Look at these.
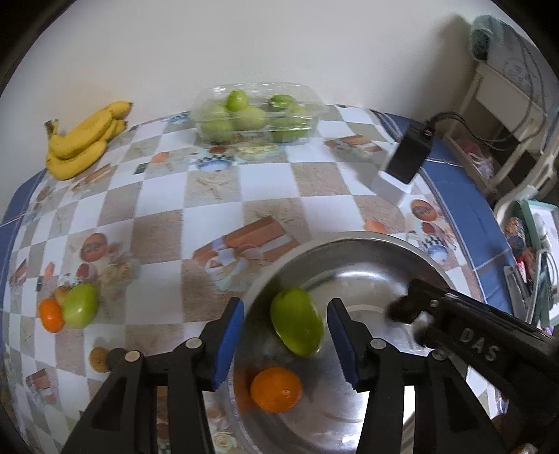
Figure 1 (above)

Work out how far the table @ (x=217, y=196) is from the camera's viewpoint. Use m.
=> 0.231 metres
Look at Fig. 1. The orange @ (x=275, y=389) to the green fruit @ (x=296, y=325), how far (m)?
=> 0.049 metres
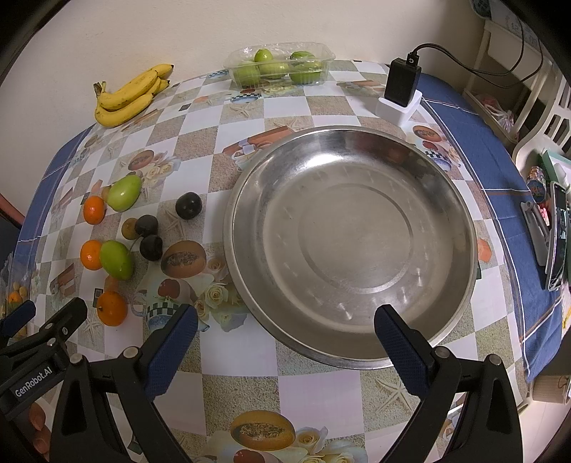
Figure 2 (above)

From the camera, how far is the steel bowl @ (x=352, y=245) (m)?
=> 0.193 metres
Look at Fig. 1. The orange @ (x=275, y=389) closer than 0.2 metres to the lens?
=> Yes
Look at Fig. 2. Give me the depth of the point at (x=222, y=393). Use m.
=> 0.149 metres
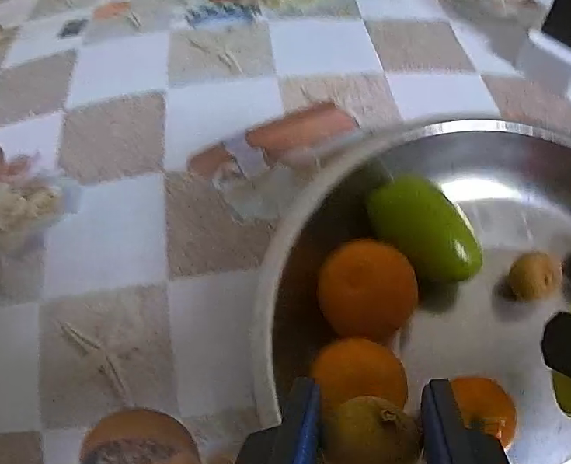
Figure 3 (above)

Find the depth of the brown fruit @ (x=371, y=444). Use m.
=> 0.107 metres
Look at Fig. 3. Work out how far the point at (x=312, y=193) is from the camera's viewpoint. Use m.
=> 0.198 metres
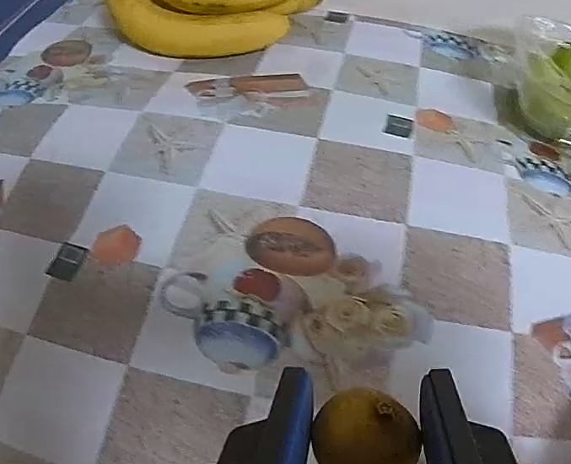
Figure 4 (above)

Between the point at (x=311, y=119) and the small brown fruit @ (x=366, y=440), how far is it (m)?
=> 0.290 metres
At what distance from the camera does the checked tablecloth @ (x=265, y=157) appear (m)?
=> 0.346 metres
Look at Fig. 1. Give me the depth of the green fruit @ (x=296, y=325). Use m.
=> 0.146 metres
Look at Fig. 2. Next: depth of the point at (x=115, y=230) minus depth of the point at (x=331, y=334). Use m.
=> 0.065 metres
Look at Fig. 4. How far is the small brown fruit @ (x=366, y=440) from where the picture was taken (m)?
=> 0.110 metres
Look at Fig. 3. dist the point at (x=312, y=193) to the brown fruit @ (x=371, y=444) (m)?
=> 0.113 metres
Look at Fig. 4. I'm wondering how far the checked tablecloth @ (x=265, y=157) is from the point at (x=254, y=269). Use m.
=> 0.089 metres
